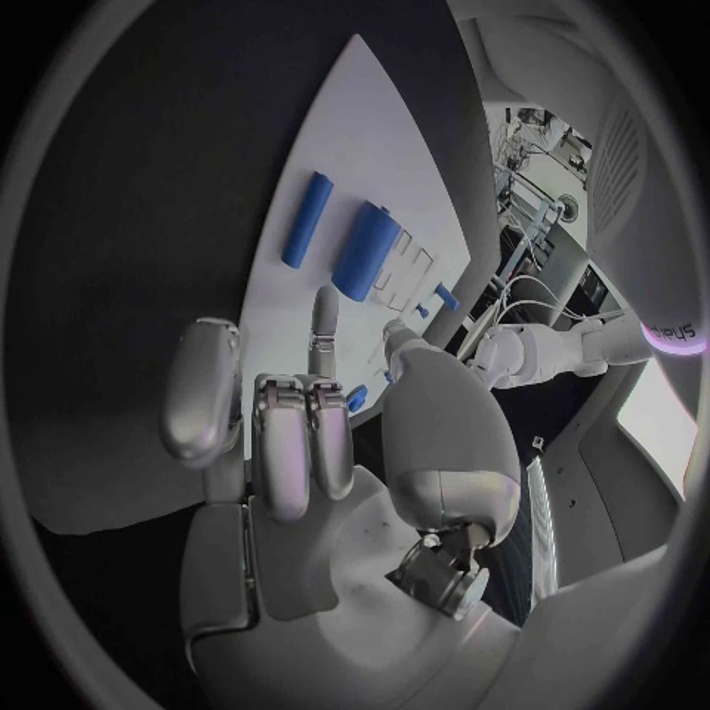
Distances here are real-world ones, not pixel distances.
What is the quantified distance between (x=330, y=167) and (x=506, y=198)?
1708 millimetres

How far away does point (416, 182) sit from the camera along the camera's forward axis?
15.4 centimetres

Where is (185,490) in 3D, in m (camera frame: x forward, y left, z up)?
(0.206, 0.239, -0.159)

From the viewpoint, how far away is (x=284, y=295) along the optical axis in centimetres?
14.5

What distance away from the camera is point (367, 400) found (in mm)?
452

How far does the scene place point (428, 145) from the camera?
0.135 metres

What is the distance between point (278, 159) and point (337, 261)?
0.081 meters

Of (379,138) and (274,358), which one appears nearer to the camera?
(379,138)

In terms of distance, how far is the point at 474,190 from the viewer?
0.720ft

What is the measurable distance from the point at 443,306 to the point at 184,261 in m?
0.455

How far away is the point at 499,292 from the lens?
3.936ft

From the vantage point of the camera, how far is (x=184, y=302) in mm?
101

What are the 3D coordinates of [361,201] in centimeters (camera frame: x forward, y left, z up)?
(13.5, -0.9, 9.3)

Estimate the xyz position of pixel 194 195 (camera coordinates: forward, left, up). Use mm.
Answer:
(72, 80, 66)

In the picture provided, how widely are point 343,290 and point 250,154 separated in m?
0.098

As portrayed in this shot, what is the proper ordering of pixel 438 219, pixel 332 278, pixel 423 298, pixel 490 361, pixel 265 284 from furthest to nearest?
pixel 490 361 → pixel 423 298 → pixel 438 219 → pixel 332 278 → pixel 265 284

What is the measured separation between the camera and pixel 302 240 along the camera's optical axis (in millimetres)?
113

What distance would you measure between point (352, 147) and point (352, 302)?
12.0 cm

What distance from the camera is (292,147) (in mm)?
87

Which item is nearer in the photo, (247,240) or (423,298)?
(247,240)

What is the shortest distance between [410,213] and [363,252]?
8.2 centimetres

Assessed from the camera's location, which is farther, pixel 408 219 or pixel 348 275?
pixel 408 219

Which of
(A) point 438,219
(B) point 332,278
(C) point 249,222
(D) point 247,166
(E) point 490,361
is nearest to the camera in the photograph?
(D) point 247,166
